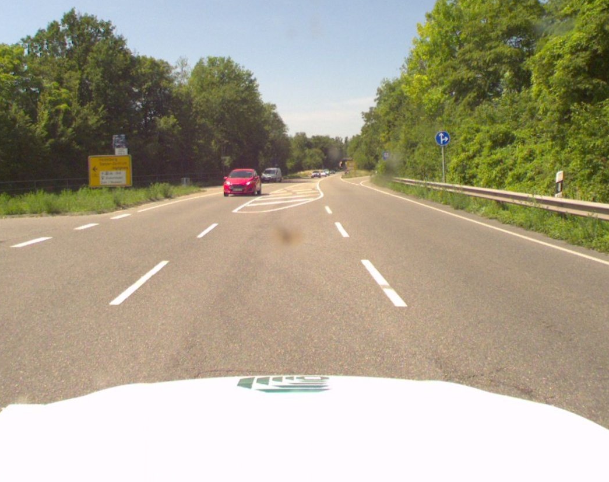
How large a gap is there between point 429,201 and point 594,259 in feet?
45.1

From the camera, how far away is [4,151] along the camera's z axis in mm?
34968

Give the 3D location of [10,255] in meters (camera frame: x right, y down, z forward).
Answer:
(-5.23, 0.24, 9.89)

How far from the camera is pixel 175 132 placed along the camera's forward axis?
174 feet

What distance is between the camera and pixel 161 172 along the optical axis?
53486mm

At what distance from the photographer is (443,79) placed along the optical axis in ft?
117

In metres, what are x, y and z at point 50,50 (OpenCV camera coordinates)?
(-21.56, -15.85, 45.13)

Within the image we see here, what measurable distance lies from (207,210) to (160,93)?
3980cm

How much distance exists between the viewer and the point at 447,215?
16680mm

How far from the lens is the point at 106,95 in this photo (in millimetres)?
50473

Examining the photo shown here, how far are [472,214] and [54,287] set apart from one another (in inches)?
507

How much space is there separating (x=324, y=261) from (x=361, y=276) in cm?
139

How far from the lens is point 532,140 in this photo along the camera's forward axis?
22.6 metres

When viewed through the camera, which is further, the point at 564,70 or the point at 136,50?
the point at 136,50

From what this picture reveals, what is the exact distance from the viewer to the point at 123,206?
2097cm

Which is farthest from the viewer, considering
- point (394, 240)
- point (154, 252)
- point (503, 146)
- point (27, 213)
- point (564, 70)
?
point (503, 146)

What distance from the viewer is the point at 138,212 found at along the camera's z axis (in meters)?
19.3

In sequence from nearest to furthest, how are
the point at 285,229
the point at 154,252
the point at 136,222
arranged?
the point at 154,252 → the point at 285,229 → the point at 136,222

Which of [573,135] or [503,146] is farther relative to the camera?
[503,146]

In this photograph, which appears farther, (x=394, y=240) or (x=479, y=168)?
(x=479, y=168)

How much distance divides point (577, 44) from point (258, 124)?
202 ft

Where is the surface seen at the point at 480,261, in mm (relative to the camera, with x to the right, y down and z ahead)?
(2656, 270, 8890)

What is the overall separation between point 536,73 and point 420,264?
40.1ft
